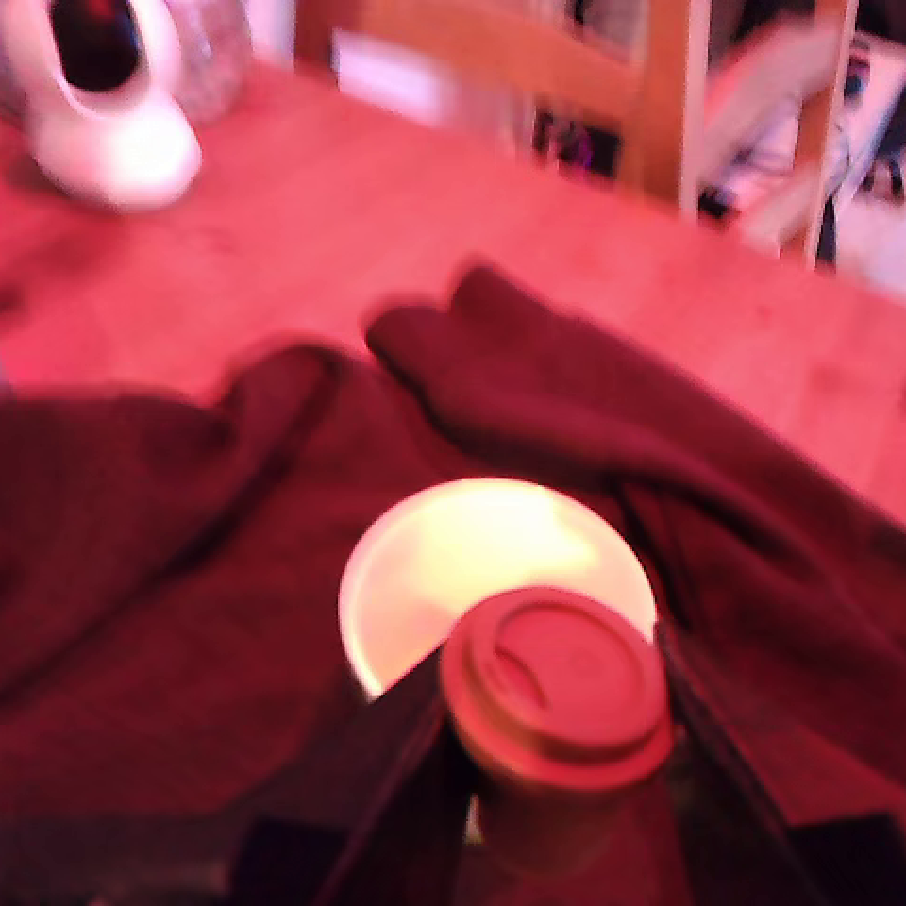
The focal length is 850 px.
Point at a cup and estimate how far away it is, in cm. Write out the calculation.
Location: (553, 687)
Opposite edges: (466, 751), (667, 698)
Size in the image = √((667 − 466)² + (751 − 698)²) = 208 px
True size ≈ 2.4 cm
Depth = focal length × true size ÷ size in the image = 850 × 2.4 ÷ 208 = 9.8 cm
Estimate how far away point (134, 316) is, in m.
0.406
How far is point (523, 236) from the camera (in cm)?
49.9
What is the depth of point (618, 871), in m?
0.254
